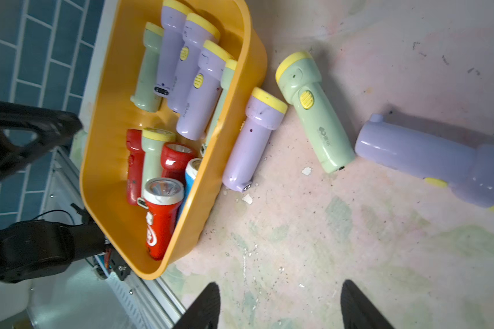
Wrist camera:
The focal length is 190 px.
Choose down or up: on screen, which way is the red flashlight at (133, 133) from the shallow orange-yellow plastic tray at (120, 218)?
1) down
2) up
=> 2
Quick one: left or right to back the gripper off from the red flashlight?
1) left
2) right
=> 2
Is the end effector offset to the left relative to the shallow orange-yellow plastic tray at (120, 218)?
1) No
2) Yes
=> 1
